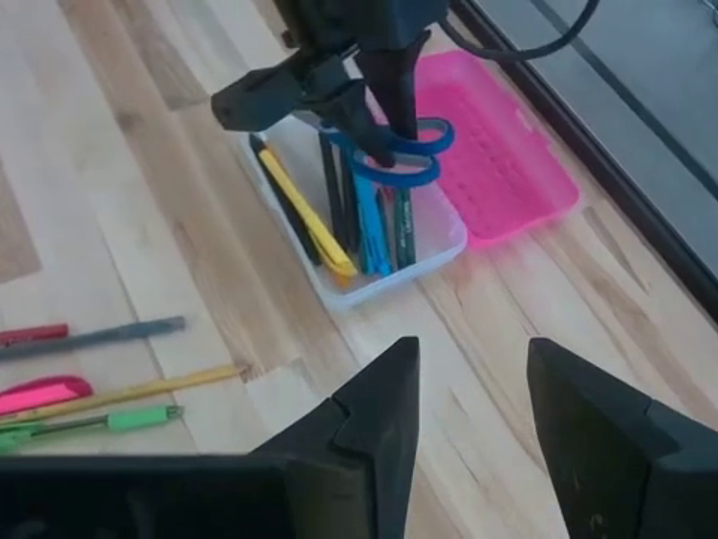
Question: In terms of the image's left and right, which way does the yellow marker at (335, 259) go to reach the pink highlighter at (44, 391)?
Answer: left

Question: Which side of the green pen at (0, 440) is the yellow marker at (335, 259) on in the image, left or right?
Answer: right

Question: Does a forward move of 400 millimetres leave the gripper's fingertips short of the yellow marker at (335, 259)? (Y/N)
Answer: N.

Question: Determine whether the yellow marker at (335, 259) is down or up from the green pen at (0, 440) in the image.
Answer: up

Question: For moving the pink highlighter at (44, 391) to the yellow marker at (335, 259), state the direction in the image: up or down.
Answer: up

